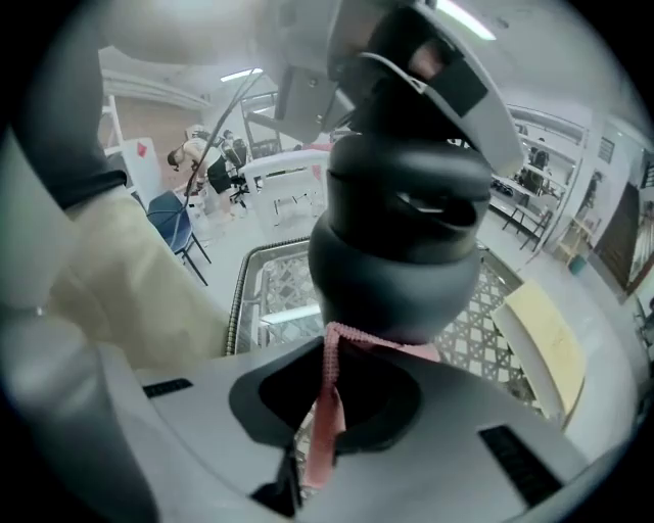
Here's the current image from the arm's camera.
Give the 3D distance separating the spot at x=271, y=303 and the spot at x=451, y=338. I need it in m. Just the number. 0.313
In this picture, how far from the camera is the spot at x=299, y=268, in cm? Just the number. 33.7
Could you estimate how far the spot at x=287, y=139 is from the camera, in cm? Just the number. 397.2
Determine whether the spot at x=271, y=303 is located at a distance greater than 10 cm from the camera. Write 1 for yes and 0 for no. 1
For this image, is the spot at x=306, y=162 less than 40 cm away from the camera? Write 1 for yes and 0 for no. 0
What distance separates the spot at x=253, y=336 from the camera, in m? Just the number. 0.227
